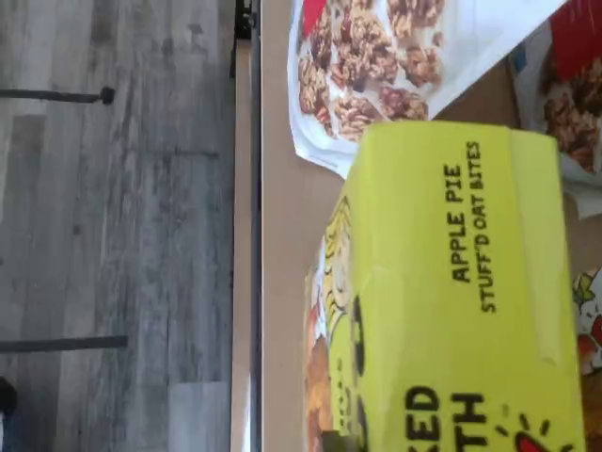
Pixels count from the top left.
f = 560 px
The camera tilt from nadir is 21°.
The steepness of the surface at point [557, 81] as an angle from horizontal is 81°.
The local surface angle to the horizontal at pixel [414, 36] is 79°.
